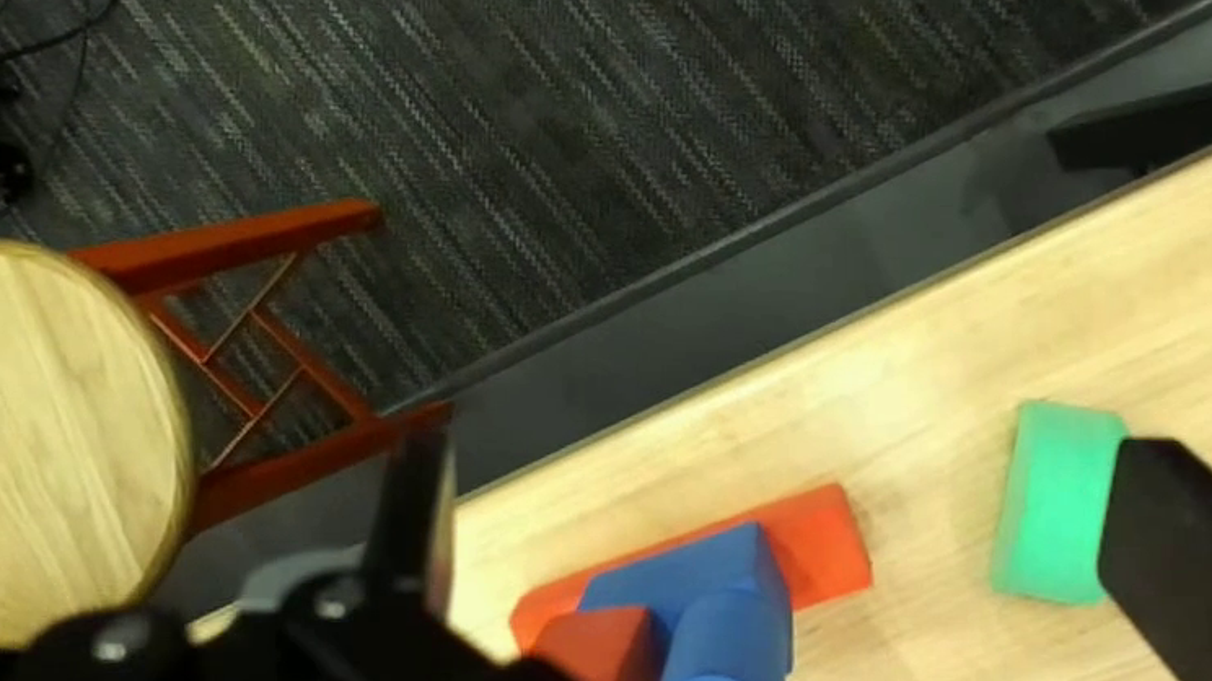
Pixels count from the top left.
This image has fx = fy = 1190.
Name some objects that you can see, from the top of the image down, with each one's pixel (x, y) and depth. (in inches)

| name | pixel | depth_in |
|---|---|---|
| green block | [1059, 476] | 18.1 |
| red block | [815, 540] | 19.0 |
| blue block | [740, 559] | 17.4 |

